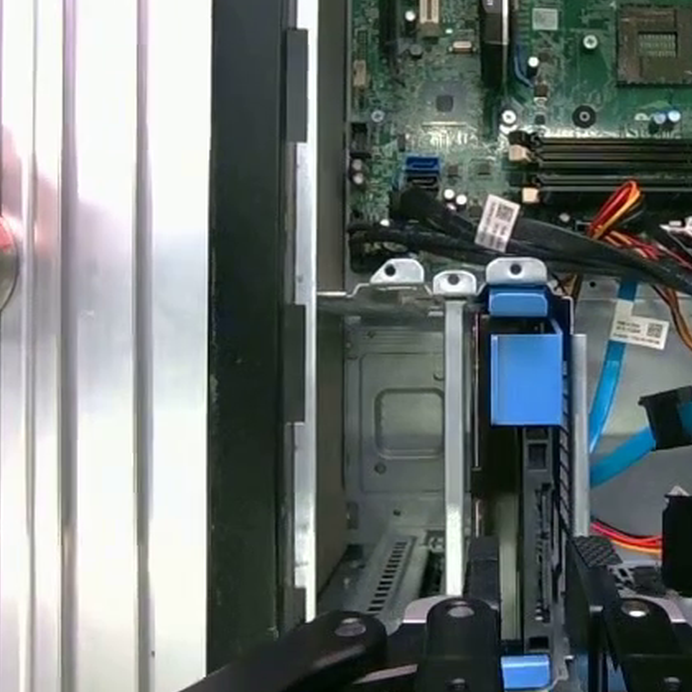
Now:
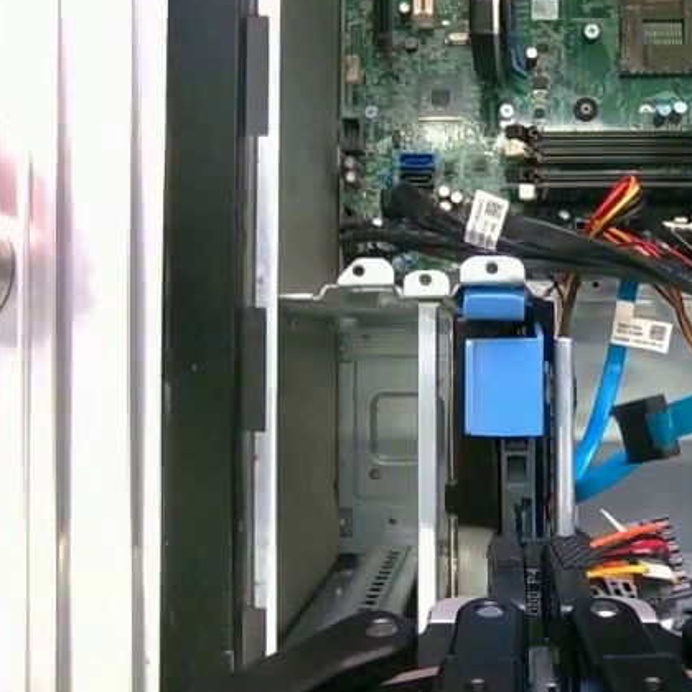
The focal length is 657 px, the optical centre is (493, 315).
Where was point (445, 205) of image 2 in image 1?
[451, 207]
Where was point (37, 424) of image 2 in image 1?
[41, 421]
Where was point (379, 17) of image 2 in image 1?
[386, 24]
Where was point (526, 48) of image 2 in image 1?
[528, 57]
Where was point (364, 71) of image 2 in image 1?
[371, 76]
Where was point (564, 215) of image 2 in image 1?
[564, 217]
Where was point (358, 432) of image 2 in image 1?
[363, 427]
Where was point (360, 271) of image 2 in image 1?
[391, 270]
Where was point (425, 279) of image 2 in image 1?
[453, 278]
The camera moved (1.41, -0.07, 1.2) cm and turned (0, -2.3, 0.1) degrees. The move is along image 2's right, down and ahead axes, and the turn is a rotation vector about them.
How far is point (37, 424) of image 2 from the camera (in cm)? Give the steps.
In image 1: (41, 421)
Lens distortion: too large to triangulate
Estimated depth ≈ 33.8 cm
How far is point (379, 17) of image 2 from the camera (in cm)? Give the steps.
In image 1: (386, 24)
Lens distortion: small
Without the rotation = (386, 24) rotated by (0, 2.3, -0.1) degrees = (412, 26)
Parallax in x = 412 − 379 = 33 px
Pixels from centre = 412 − 493 = -81 px
Depth = (focal length × move right − pixels from centre × move ahead) / parallax = (657 × 1.41 − (-81) × 1.2) / 33 = (926.37 − (-97.2)) / 33 = 1023.57 / 33 = 31.0 cm
